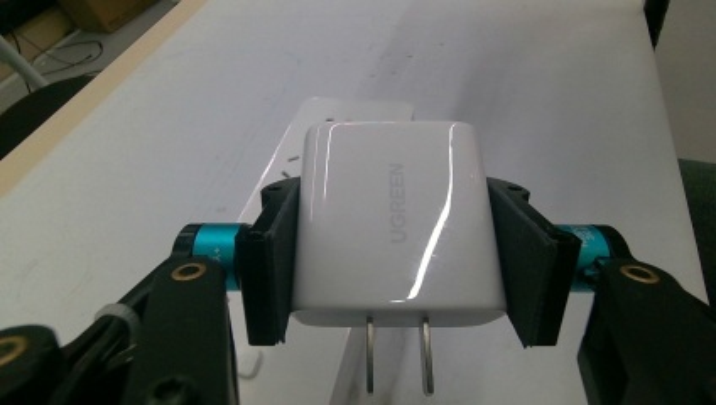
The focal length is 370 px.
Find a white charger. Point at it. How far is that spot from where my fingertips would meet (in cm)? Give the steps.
Where the fingertips would meet: at (391, 223), depth ≈ 11.2 cm
White charger: at (399, 262), depth ≈ 9.0 cm
Forward = object depth - fingertip depth = 9.0 - 11.2 = -2.2 cm
Right of the fingertips ≈ 0.0 cm
Down from the fingertips ≈ 0.8 cm
Distance = √(forward² + right² + down²) = √((-2.2)² + 0.0² + 0.8²) = 2.3 cm
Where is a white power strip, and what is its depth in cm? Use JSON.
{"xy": [299, 372], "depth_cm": 15.6}
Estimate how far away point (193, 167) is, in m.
0.305
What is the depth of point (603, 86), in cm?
29.0
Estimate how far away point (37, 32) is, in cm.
261.8
